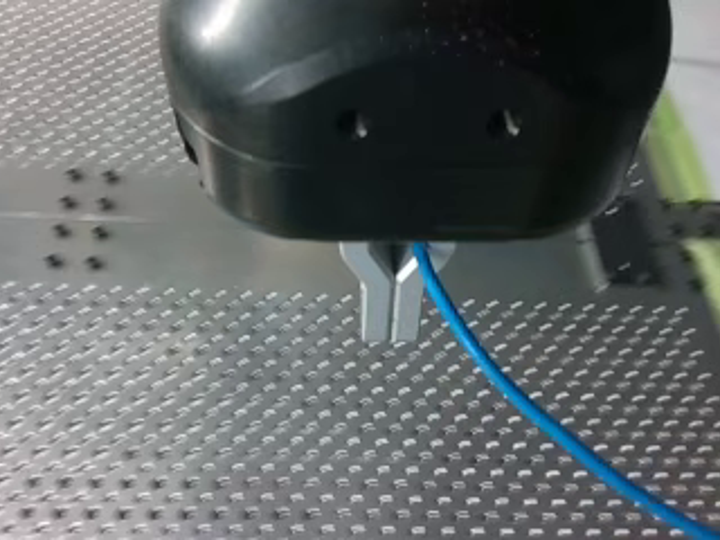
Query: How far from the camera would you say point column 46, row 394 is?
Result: Approx. 473mm.
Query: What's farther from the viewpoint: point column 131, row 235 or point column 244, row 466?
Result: Point column 131, row 235.
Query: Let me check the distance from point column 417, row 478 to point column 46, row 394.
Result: Approx. 266mm.
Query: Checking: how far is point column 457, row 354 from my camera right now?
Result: Approx. 529mm.
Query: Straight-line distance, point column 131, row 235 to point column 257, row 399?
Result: Approx. 180mm.
